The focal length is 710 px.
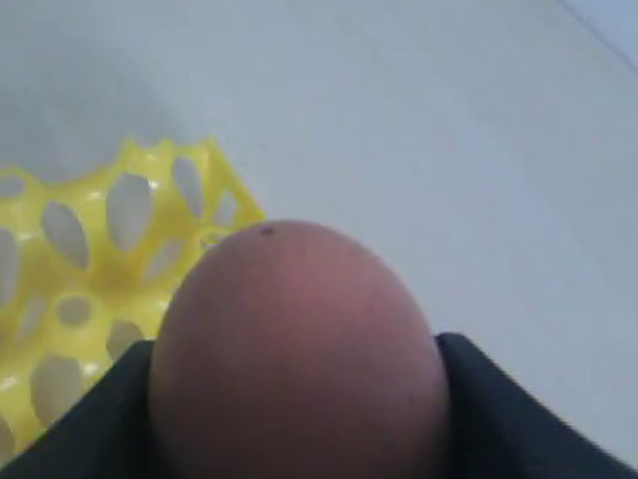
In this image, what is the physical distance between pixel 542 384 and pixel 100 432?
0.756 ft

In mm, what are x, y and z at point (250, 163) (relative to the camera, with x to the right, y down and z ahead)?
(-30, -33, 309)

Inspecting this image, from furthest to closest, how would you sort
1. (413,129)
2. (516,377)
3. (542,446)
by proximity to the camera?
(413,129)
(516,377)
(542,446)

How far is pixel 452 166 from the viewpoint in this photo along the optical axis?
0.332 meters

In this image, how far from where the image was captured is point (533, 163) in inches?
13.53

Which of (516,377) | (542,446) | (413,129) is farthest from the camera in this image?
(413,129)

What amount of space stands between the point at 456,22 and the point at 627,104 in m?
0.098

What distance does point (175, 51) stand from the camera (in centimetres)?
33.0

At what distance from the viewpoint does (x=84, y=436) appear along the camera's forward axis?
3.42 inches

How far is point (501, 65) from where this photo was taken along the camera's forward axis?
0.374m

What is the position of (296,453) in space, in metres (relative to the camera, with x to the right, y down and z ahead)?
(-0.003, 0.025, 0.085)

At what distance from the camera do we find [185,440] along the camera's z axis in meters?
0.090

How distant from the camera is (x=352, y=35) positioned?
0.362m

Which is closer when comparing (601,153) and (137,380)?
(137,380)

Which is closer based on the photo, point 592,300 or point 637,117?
point 592,300

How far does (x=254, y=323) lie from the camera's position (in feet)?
0.294

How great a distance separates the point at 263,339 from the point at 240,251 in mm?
15

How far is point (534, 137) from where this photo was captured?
1.157ft

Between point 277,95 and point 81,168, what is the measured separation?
0.318 feet

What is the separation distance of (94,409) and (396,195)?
23.6 cm

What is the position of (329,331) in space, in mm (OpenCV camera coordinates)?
(1, 11, 89)

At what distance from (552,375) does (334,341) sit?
22.3 centimetres

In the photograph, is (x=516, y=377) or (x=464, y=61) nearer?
(x=516, y=377)
